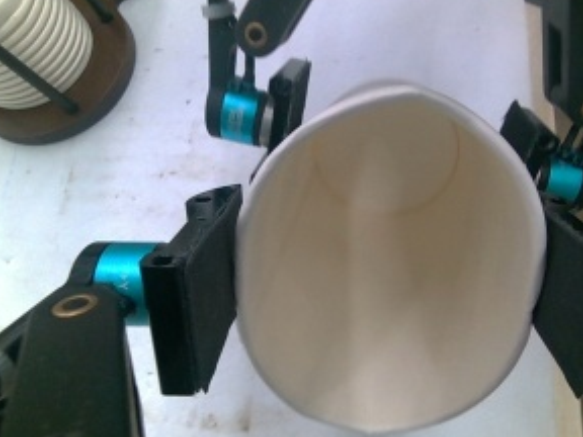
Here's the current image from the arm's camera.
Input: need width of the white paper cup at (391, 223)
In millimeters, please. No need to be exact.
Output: 63 mm
